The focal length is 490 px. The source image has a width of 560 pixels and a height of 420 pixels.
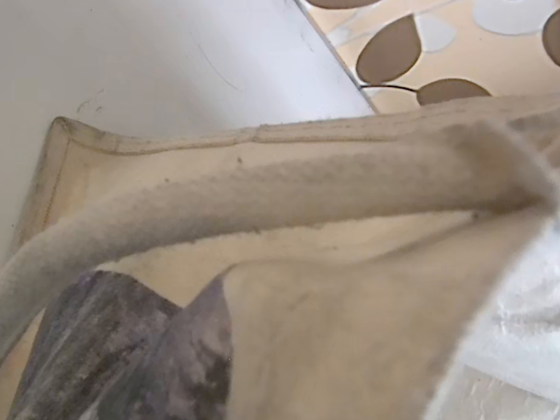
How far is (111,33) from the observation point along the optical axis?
0.343 meters

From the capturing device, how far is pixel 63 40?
31.1 centimetres

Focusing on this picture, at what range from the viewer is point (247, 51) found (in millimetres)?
462

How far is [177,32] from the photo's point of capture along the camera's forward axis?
0.395m

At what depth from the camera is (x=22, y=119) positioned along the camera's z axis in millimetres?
279

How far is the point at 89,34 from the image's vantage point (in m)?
0.328

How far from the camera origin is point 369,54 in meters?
0.630

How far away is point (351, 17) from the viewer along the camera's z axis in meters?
0.587

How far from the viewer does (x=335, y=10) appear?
0.584 metres
